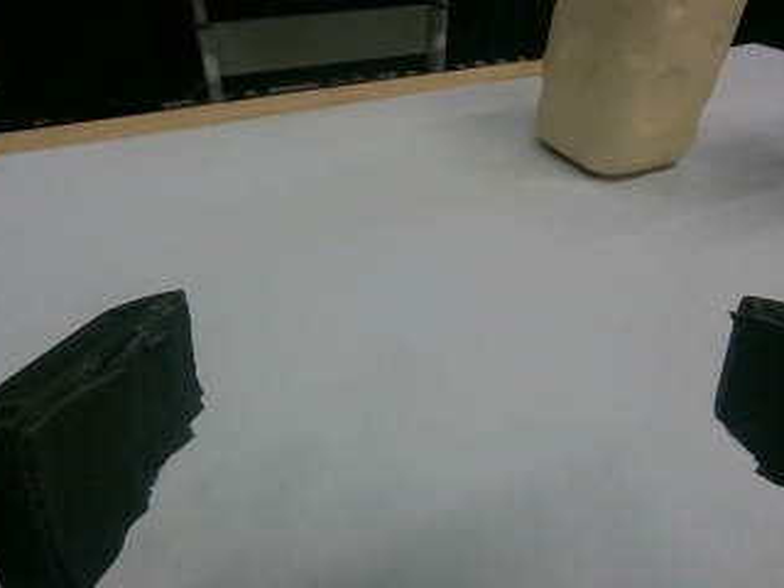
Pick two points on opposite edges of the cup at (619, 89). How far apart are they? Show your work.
Physical size ≈ 9.9 cm
Edges: (542, 89), (711, 89)
Size in pixels = 711 − 542 = 169 px
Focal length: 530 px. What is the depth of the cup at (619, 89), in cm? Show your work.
Depth = focal length × physical size ÷ size in pixels = 530 × 9.9 ÷ 169 = 31.0 cm
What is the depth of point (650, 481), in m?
0.17
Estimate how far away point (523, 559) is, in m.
0.15
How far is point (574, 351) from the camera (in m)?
0.22
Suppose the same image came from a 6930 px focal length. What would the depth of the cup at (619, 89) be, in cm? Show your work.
Depth = focal length × physical size ÷ size in pixels = 6930 × 9.9 ÷ 169 = 406.0 cm
